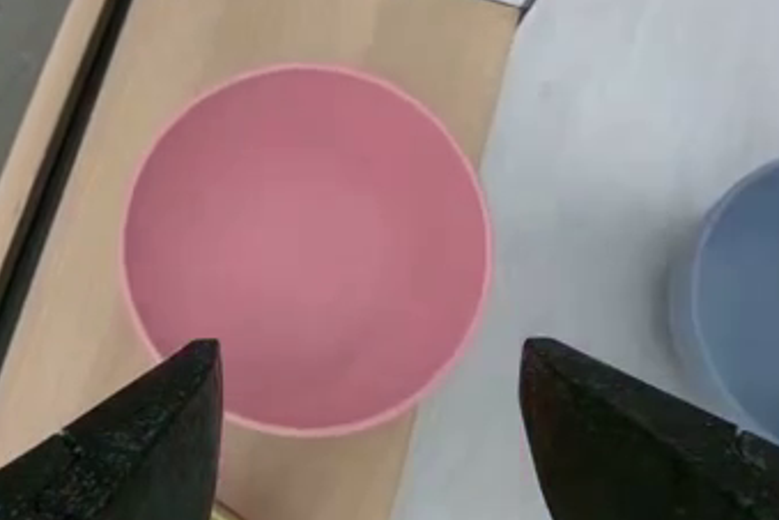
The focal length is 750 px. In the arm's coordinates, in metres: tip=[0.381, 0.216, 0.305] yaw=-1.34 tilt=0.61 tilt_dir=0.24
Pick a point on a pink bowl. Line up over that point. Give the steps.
Pink bowl: at (309, 249)
Going straight down, the gripper lands at: (336, 416)
Gap right in the image ≈ -0.010 m
Gap up in the image ≈ 0.081 m
Image right, in the arm's axes = (cos(yaw), sin(yaw)) = (cos(-1.34), sin(-1.34)) = (0.229, -0.973)
Image up, in the arm's axes = (-sin(yaw), cos(yaw)) = (0.973, 0.229)
Move = gap right × image right + gap up × image up = -0.010 × (0.229, -0.973) + 0.081 × (0.973, 0.229) = (0.077, 0.028) m
Goal = tip + move = (0.381, 0.216) + (0.077, 0.028) = (0.458, 0.244) m
Distance to move = √(0.077² + 0.028²) = 0.082 m
Lined up before moving (within 0.02 m)? 0.082 ≥ 0.02, so no
